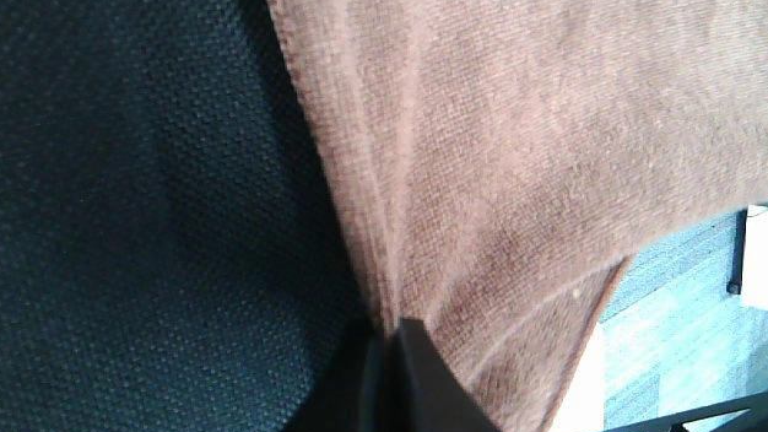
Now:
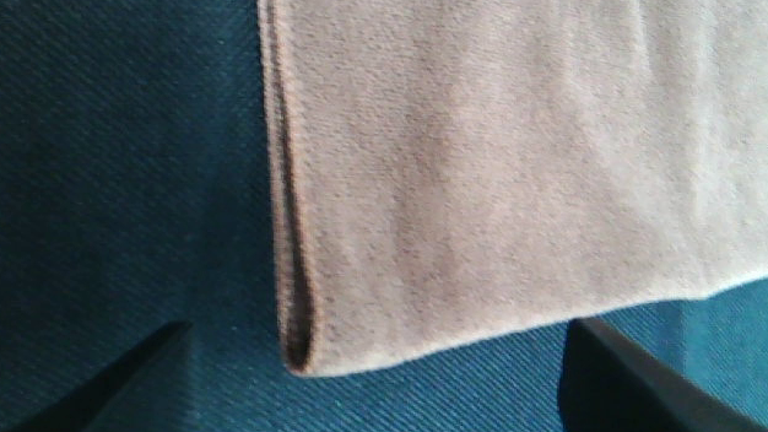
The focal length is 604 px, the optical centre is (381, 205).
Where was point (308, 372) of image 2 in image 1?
out of view
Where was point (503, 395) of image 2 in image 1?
out of view
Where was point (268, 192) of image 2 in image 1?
out of view
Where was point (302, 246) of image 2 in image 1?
out of view
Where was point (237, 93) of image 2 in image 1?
out of view
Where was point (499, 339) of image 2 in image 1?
out of view
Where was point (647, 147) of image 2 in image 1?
out of view
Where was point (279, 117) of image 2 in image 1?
out of view
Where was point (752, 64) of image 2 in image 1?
out of view
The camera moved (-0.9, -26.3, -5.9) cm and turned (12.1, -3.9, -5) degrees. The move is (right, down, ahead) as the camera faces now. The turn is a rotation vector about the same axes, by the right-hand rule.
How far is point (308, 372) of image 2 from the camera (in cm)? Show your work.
Match in image 1: out of view, so can't triangulate
Depth ≈ 15.9 cm
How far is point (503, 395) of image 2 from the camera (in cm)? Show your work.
Match in image 1: out of view, so can't triangulate
Depth ≈ 19.9 cm
